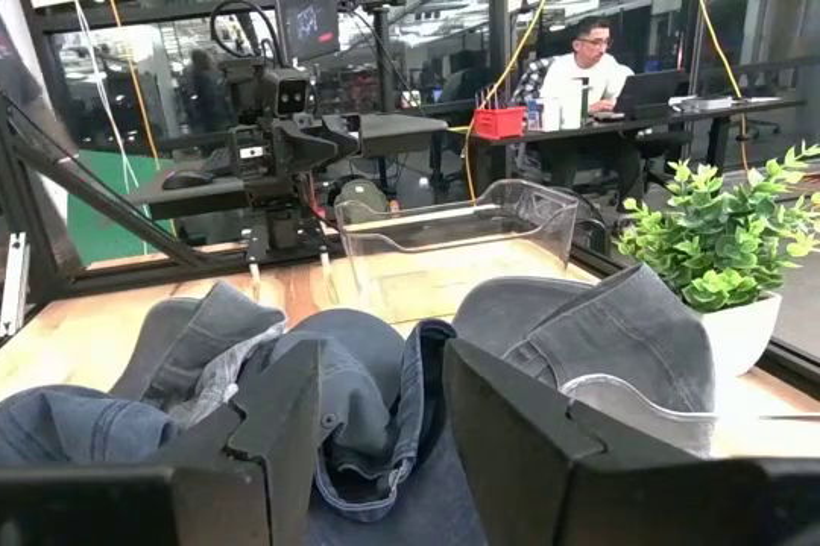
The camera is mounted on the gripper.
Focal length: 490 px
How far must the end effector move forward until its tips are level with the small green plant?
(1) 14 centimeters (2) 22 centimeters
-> 2
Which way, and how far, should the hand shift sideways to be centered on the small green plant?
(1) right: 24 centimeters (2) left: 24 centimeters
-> 1
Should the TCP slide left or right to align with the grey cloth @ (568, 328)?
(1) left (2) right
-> 2
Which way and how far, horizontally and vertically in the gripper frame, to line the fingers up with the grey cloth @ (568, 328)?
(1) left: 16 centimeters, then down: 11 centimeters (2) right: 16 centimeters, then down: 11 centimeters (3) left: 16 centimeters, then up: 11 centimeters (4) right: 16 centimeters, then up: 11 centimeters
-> 2
